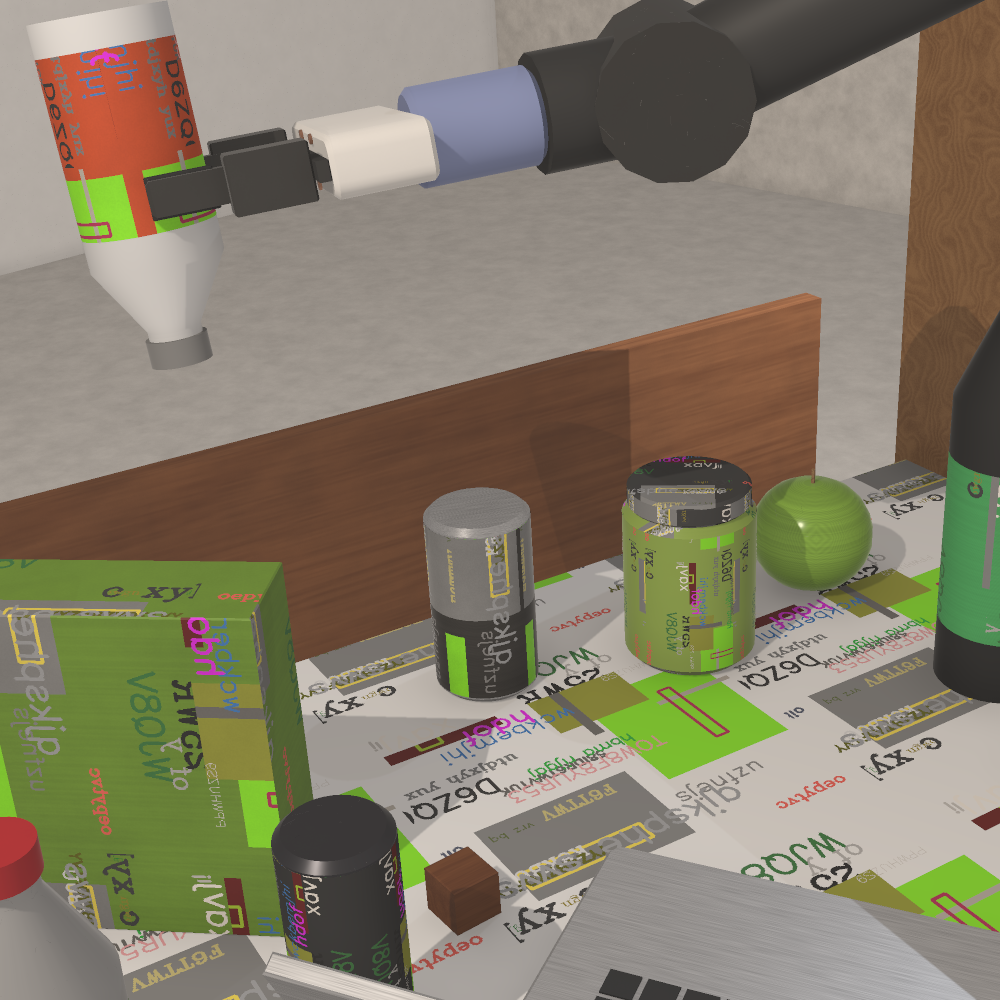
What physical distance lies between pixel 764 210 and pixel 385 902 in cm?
385.3

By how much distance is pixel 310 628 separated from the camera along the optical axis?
1.185 metres

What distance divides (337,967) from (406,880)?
0.176 metres

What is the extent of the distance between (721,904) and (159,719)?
292 millimetres

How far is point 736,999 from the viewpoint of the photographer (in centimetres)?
71.3

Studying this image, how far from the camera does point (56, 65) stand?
67.9cm

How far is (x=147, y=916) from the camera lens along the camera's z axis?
0.791m

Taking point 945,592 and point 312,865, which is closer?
point 312,865

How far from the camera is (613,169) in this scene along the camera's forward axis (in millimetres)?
4815

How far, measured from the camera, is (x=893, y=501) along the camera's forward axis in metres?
1.197

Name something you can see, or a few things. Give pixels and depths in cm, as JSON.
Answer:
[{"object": "bottle", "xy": [108, 159], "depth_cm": 68.9}, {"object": "jar", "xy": [689, 564], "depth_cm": 94.7}]

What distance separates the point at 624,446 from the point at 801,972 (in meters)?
0.616

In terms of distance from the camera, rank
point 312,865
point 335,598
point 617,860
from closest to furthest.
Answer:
point 312,865, point 617,860, point 335,598

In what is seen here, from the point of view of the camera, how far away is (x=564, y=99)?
733 millimetres

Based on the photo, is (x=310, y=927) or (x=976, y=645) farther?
(x=976, y=645)

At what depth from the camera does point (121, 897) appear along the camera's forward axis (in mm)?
788

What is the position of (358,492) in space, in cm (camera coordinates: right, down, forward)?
(-10.7, -0.6, 116.4)

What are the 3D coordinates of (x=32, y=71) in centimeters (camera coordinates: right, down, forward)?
(-122.2, -112.0, 403.7)
